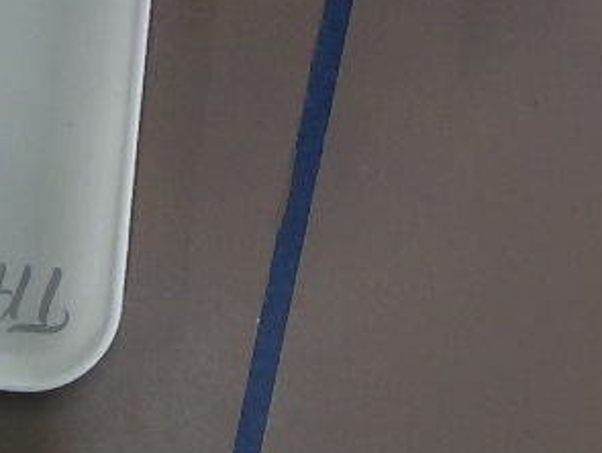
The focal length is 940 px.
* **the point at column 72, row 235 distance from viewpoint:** 0.342 m
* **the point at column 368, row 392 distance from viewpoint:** 0.365 m
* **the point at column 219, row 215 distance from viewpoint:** 0.347 m
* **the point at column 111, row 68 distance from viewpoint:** 0.332 m
